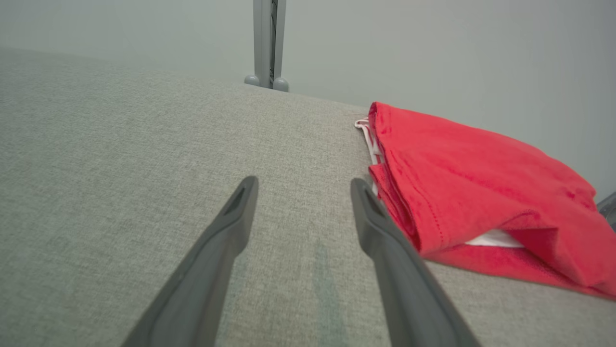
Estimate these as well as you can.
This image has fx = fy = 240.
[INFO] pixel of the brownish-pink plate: not in view
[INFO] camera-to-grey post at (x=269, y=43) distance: 0.53 metres
